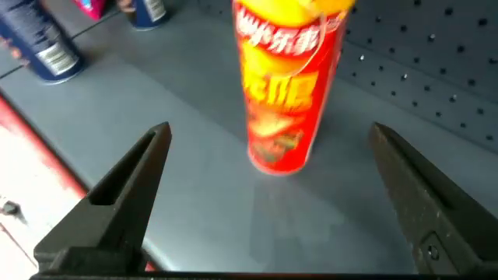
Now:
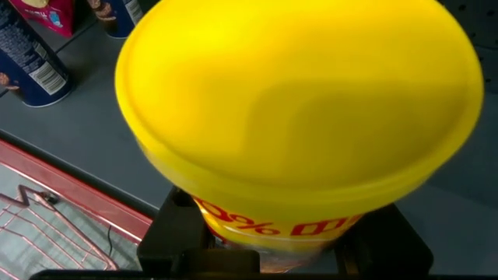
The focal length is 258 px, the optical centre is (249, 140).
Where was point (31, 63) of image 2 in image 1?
[41, 42]
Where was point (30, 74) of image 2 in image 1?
[39, 53]
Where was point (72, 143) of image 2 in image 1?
[63, 123]
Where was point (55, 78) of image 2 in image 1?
[64, 59]
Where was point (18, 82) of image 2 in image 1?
[30, 58]
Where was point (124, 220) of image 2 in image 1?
hidden
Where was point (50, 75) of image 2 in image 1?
[59, 56]
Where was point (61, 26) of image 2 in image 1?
[91, 8]
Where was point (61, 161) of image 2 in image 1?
[48, 137]
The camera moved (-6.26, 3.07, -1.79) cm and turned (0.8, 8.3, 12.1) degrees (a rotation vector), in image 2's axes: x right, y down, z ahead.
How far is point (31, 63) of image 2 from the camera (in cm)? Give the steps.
Match in image 1: (41, 42)
Lens distortion: small
Without the rotation = (41, 42) rotated by (-0.8, -8.3, -12.1) degrees = (-47, 88)
Parallax in x = -47 - 31 = -78 px
Pixels from centre = -47 - 249 = -296 px
Depth = (focal length × move right - pixels from centre × move ahead) / parallax = (258 × (-6.26) - (-296) × (-1.79)) / (-78) = (-1615.08 - 529.84) / (-78) = -2144.92 / (-78) = 27.5 cm
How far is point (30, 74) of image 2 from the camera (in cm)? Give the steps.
Match in image 1: (39, 53)
Lens distortion: small
Without the rotation = (39, 53) rotated by (-0.8, -8.3, -12.1) degrees = (-47, 101)
Parallax in x = -47 - 30 = -77 px
Pixels from centre = -47 - 249 = -296 px
Depth = (focal length × move right - pixels from centre × move ahead) / parallax = (258 × (-6.26) - (-296) × (-1.79)) / (-77) = (-1615.08 - 529.84) / (-77) = -2144.92 / (-77) = 27.9 cm
